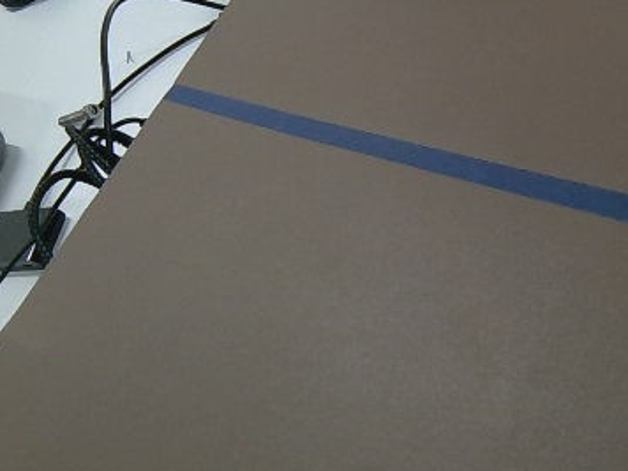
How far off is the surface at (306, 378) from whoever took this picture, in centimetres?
approx. 29 cm
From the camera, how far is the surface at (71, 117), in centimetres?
approx. 65 cm
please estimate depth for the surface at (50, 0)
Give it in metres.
approx. 0.78 m
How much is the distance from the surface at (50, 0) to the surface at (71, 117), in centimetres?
approx. 19 cm
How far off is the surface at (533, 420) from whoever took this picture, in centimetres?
approx. 24 cm
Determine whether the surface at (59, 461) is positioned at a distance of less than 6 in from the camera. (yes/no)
no
